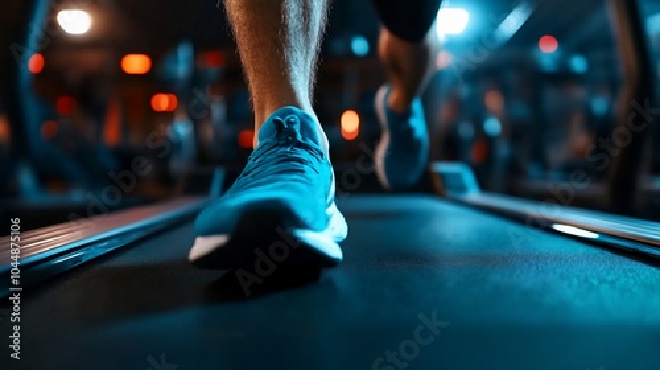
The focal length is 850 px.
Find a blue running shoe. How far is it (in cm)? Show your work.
Location: (276, 204)
Opposite edges: (234, 267), (318, 135)
Span in pixels = sqrt((318 - 234)**2 + (267 - 135)**2) = 156 px
Physical span ~ 12.0 cm
Distance = focal length * physical span / span in pixels = 850 * 12.0 / 156 = 65.4 cm
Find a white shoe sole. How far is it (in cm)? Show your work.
Location: (271, 243)
Opposite edges: (190, 250), (345, 237)
Span in pixels = sqrt((345 - 190)**2 + (250 - 237)**2) = 156 px
Physical span ~ 11.5 cm
Distance = focal length * physical span / span in pixels = 850 * 11.5 / 156 = 62.7 cm
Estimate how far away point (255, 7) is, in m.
0.76
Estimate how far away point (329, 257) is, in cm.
65.3
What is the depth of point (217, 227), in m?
0.64
